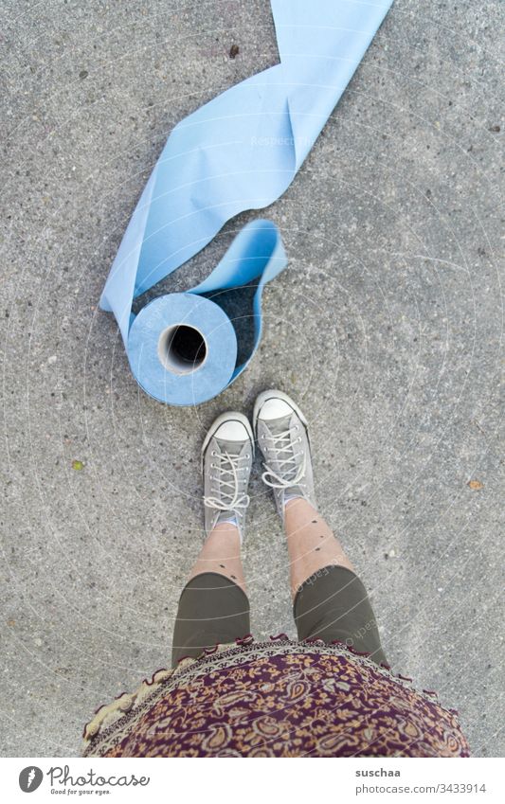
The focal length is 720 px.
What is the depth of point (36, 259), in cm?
127.2
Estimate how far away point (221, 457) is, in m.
1.285
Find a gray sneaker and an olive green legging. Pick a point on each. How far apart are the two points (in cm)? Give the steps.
Gray sneaker: pixel (283, 448), depth ≈ 129.9 cm
Olive green legging: pixel (312, 614), depth ≈ 114.4 cm
Difference across the image ≈ 25.7 cm
Depth difference = 129.9 - 114.4 = 15.5 cm
Straight-line distance = sqrt(difference across the image^2 + depth difference^2) = sqrt(25.7^2 + 15.5^2) = 30.0 cm
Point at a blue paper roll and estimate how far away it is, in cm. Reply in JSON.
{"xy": [201, 327], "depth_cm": 108.0}
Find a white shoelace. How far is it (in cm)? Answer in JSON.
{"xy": [230, 484], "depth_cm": 129.5}
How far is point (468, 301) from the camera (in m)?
1.294
